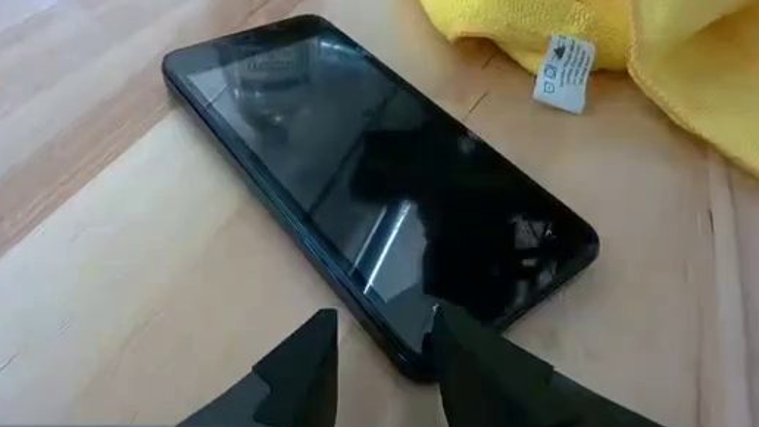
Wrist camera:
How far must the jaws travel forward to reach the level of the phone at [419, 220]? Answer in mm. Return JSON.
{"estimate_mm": 29}
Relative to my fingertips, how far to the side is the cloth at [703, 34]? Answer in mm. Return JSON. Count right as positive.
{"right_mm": 139}
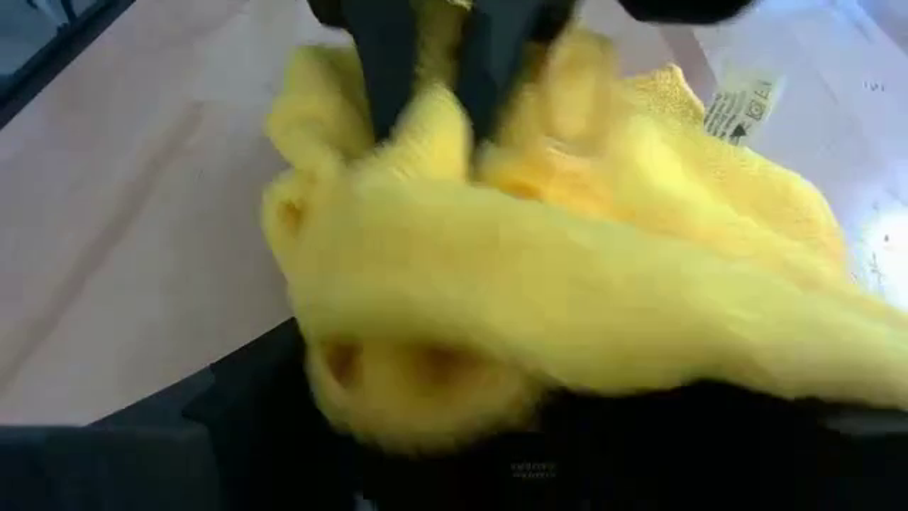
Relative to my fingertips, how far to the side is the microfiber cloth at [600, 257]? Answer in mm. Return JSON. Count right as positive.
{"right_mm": 12}
